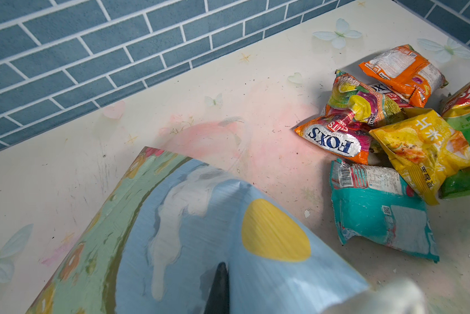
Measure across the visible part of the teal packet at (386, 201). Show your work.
Actual span ≈ 11.6 cm
Opposite edges: (379, 243), (393, 169)
Apparent span = sqrt((393 - 379)^2 + (243 - 169)^2) = 75 px
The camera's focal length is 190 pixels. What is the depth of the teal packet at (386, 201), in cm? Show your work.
Distance from the camera = focal length * actual span / apparent span = 190 * 11.6 / 75 = 29.4 cm
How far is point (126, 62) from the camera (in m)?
0.42
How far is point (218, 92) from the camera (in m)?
0.44
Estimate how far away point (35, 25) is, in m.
0.31
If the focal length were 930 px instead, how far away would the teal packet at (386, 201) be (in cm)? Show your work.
Distance from the camera = focal length * actual span / apparent span = 930 * 11.6 / 75 = 143.8 cm
